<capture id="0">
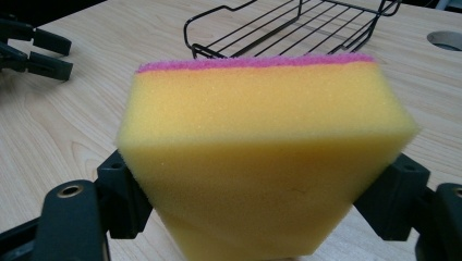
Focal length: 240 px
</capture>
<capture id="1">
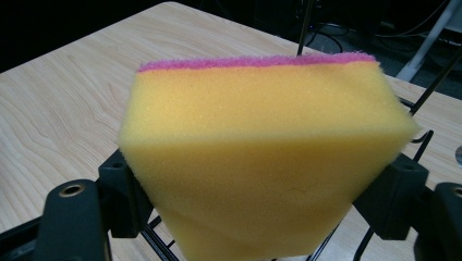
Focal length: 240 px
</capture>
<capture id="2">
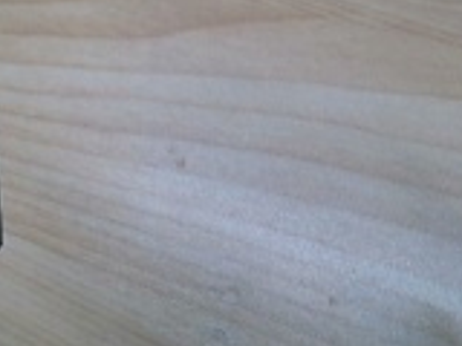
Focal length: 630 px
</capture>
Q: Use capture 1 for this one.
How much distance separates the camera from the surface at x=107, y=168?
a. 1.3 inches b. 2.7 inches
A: b
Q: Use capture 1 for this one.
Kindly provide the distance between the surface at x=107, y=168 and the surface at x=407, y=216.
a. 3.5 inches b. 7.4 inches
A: a
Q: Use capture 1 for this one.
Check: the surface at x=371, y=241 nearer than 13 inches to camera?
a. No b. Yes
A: b
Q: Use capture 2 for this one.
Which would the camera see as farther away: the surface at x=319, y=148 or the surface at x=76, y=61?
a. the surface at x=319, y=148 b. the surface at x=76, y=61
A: b
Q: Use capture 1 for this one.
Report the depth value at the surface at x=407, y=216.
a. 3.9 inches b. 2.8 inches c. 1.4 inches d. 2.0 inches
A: b
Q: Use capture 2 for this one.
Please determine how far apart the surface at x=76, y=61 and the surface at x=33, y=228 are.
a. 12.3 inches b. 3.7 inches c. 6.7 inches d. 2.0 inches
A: d
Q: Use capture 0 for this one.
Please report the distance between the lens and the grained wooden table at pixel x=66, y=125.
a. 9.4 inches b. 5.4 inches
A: a
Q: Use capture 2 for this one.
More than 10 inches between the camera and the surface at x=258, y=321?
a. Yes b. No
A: b
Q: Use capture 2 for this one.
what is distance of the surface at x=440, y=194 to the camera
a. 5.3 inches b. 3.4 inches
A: a
